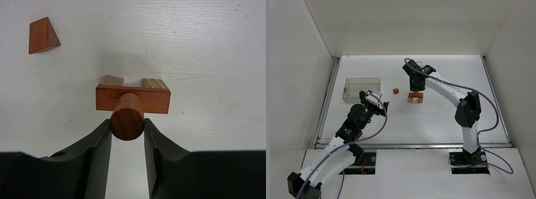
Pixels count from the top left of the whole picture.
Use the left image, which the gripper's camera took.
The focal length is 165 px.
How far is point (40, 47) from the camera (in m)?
0.21
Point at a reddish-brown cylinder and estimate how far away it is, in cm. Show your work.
Location: (127, 120)
Endpoints: (110, 116), (143, 116)
Span in pixels = 143 - 110 = 33 px
True span ~ 2.7 cm
Distance = focal length * true span / span in pixels = 165 * 2.7 / 33 = 13.5 cm
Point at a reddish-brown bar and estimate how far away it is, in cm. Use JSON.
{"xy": [156, 101], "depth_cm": 19.8}
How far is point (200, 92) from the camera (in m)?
0.27
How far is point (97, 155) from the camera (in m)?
0.07
